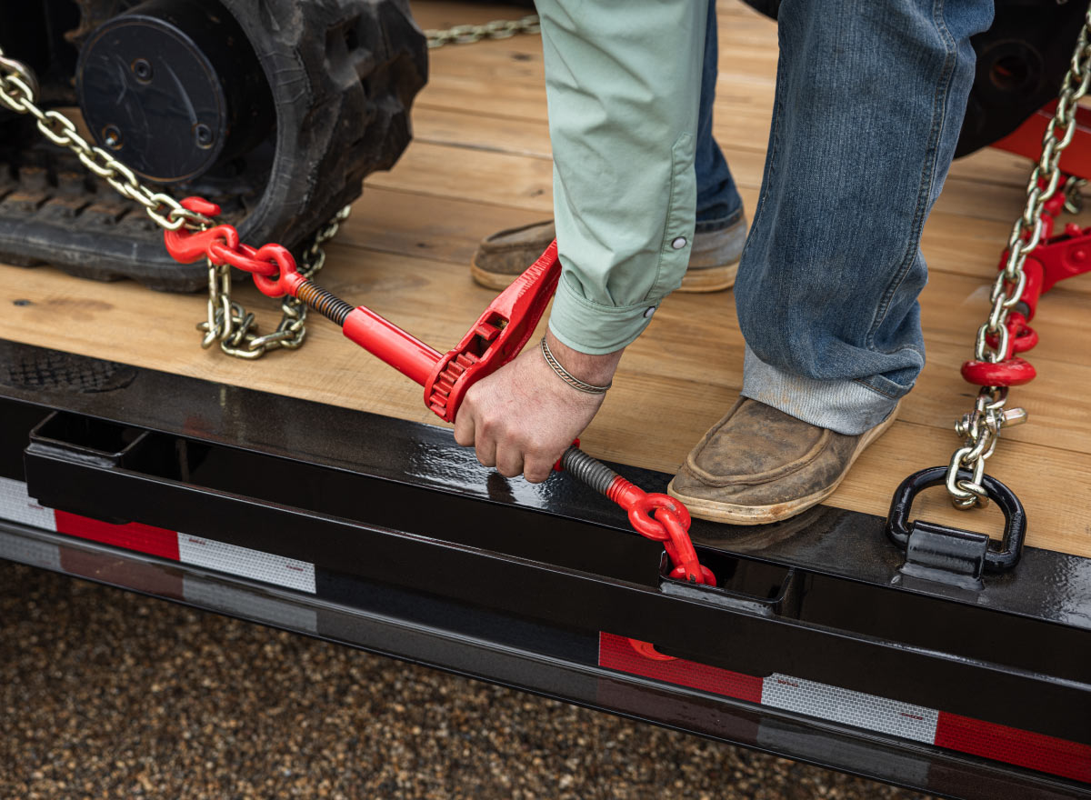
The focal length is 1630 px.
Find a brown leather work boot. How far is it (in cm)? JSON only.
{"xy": [538, 238], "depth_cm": 189.0}
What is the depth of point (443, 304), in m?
1.856
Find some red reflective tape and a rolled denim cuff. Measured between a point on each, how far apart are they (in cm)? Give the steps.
Red reflective tape: at (677, 670), depth ≈ 142.8 cm
Rolled denim cuff: at (816, 397), depth ≈ 150.7 cm
Offset across the image ≈ 27.4 cm
Depth offset = 150.7 - 142.8 = 7.9 cm
Distance = sqrt(offset across the image^2 + depth offset^2) = sqrt(27.4^2 + 7.9^2) = 28.5 cm
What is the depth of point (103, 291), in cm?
184.5
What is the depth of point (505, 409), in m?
1.408
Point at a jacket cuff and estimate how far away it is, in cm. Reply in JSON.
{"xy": [595, 321], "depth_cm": 133.7}
